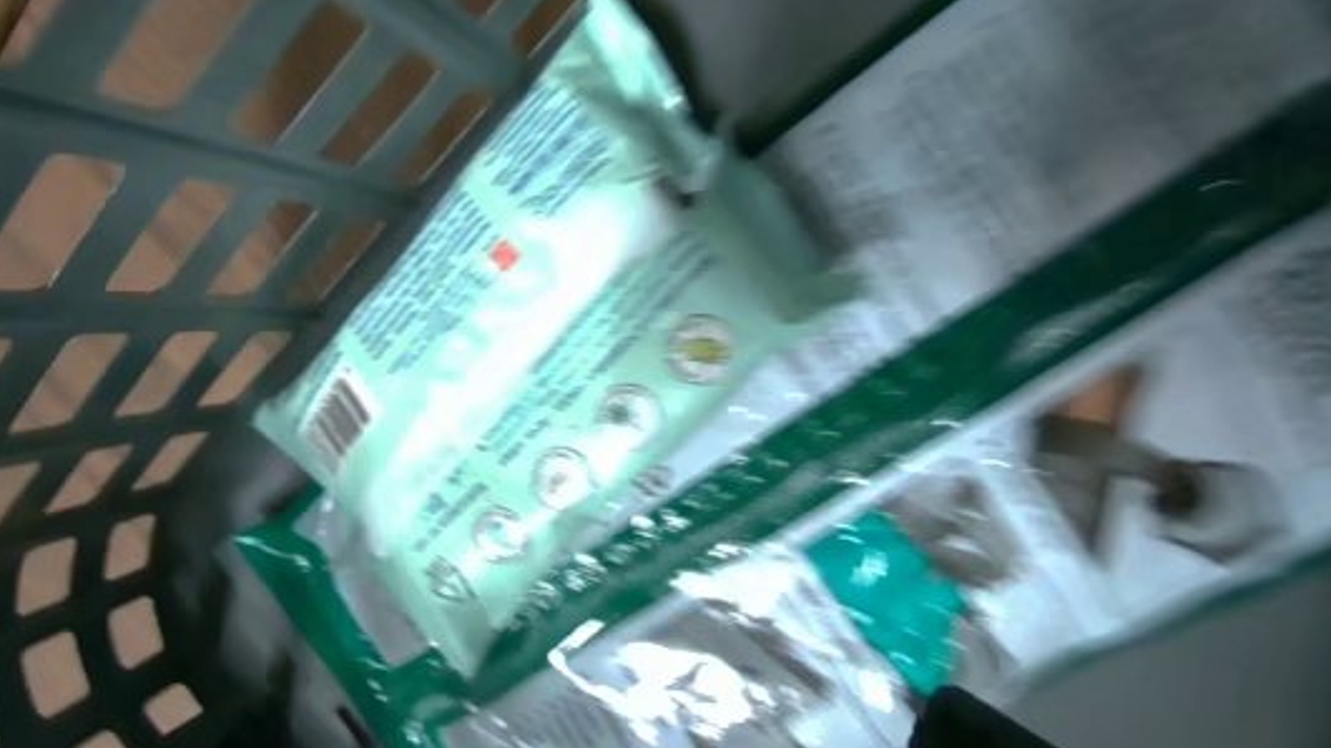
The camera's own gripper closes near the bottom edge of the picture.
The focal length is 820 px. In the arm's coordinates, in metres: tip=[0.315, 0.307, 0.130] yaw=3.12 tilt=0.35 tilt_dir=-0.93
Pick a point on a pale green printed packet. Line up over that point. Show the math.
Pale green printed packet: pixel (606, 277)
Where the gripper would land: (684, 513)
Offset right in the image ≈ -0.014 m
Offset up in the image ≈ 0.054 m
Image right, in the arm's axes = (cos(yaw), sin(yaw)) = (cos(3.12), sin(3.12)) = (-1.000, 0.022)
Image up, in the arm's axes = (-sin(yaw), cos(yaw)) = (-0.022, -1.000)
Move = offset right × image right + offset up × image up = -0.014 × (-1.000, 0.022) + 0.054 × (-0.022, -1.000) = (0.013, -0.054) m
Goal = tip + move = (0.315, 0.307) + (0.013, -0.054) = (0.328, 0.253) m
Distance to move = √(0.013² + (-0.054)²) = 0.056 m
Lined up before the move (within 0.02 m)? 0.056 ≥ 0.02, so no
